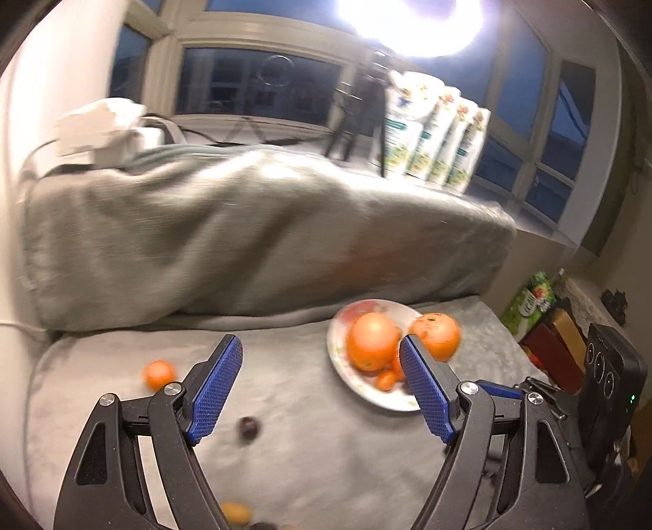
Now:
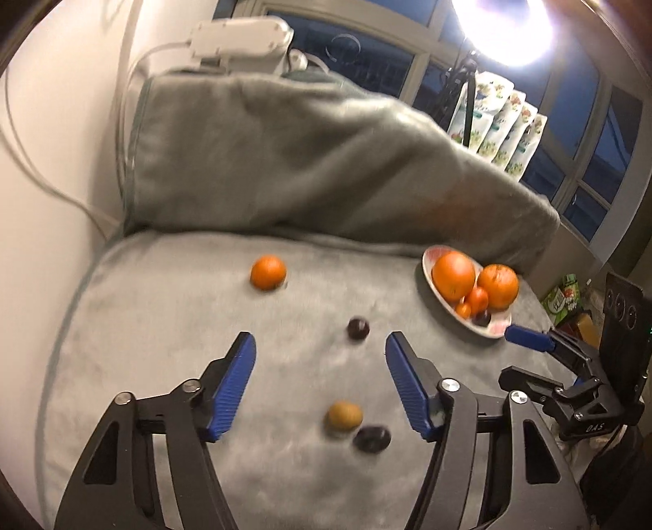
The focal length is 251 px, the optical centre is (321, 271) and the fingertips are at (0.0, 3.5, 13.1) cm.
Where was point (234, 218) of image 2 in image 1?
[128, 318]
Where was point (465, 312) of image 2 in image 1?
[387, 382]
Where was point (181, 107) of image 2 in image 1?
[53, 221]
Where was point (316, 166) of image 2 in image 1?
[180, 259]
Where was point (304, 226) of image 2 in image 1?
[199, 313]
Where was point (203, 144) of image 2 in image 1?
[81, 254]
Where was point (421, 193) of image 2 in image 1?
[315, 257]
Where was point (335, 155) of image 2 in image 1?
[196, 242]
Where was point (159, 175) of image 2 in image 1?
[57, 290]
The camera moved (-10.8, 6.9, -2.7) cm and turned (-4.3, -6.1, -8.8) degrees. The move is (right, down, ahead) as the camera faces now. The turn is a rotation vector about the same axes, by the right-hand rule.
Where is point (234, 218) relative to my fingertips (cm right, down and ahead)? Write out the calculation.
Match in image 1: (128, 318)
Lens distortion: too large to triangulate
Depth ≈ 28.9 cm
Right of the camera ≈ -10.7 cm
Down from the camera ≈ -6.5 cm
From the fingertips = (right, down, depth) − fingertips = (-10.7, -6.5, 28.9) − (0.0, 3.5, 13.1) = (-10.7, -10.0, 15.8) cm
Is that point where the fingertips would close? no
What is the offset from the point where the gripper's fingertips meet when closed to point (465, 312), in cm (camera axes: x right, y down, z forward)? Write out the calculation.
Match in image 1: (387, 382)
Lens distortion: too large to triangulate
Depth ≈ 29.4 cm
Right of the camera ≈ 19.4 cm
Down from the camera ≈ 5.6 cm
From the fingertips = (right, down, depth) − fingertips = (19.4, 5.6, 29.4) − (0.0, 3.5, 13.1) = (19.4, 2.1, 16.3) cm
Is that point where the fingertips would close? no
